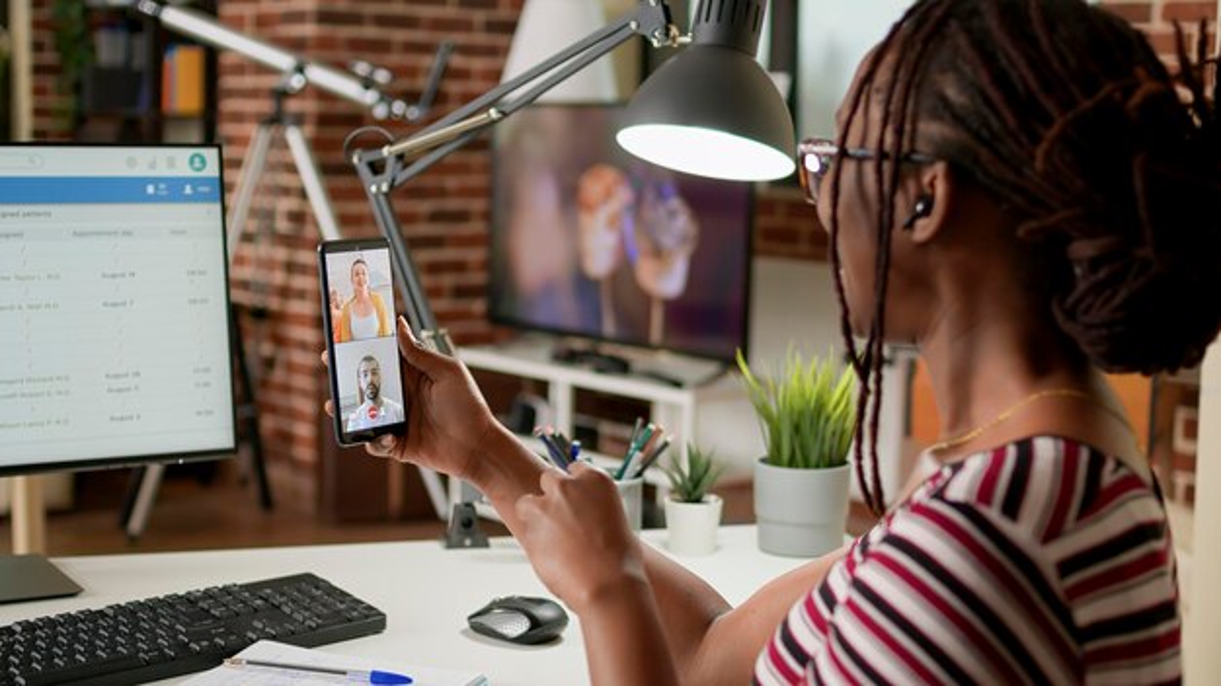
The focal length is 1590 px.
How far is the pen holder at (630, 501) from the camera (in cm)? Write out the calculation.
Opposite edges: (624, 479), (641, 530)
Actual size across the view ≈ 6.3 cm
Apparent size = √((641 - 624)² + (530 - 479)²) = 54 px
Depth = focal length × actual size / apparent size = 1590 × 6.3 / 54 = 185.5 cm
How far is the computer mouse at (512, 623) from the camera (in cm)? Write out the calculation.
Opposite edges: (467, 617), (568, 623)
Actual size across the view ≈ 9.7 cm
Apparent size = √((568 - 467)² + (623 - 617)²) = 101 px
Depth = focal length × actual size / apparent size = 1590 × 9.7 / 101 = 152.7 cm
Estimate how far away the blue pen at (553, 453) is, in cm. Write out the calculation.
Opposite edges: (543, 430), (565, 470)
Actual size across the view ≈ 5.1 cm
Apparent size = √((565 - 543)² + (470 - 430)²) = 46 px
Depth = focal length × actual size / apparent size = 1590 × 5.1 / 46 = 176.3 cm
